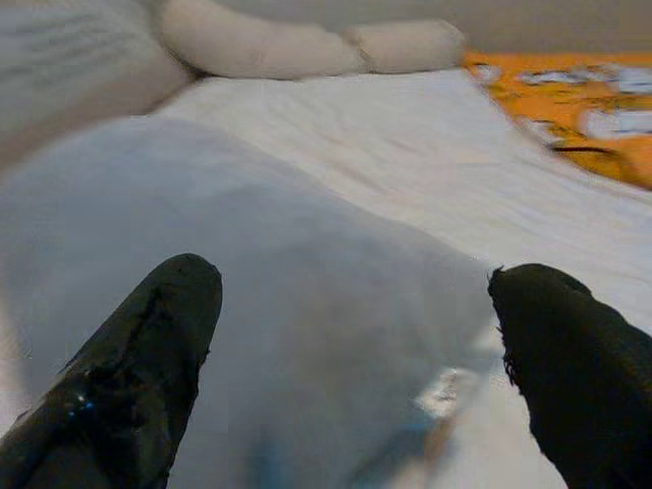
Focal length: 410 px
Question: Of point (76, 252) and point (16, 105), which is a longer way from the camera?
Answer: Point (16, 105) is further.

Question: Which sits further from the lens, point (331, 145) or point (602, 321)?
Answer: Probably point (331, 145).

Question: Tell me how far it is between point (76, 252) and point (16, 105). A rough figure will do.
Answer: Around 17 inches, point to point.

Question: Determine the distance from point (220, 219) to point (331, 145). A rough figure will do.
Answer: I get 18 inches.

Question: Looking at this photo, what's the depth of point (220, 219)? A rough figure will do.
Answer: That's 8 inches.

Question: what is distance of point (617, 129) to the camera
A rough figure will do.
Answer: 24 inches, roughly.

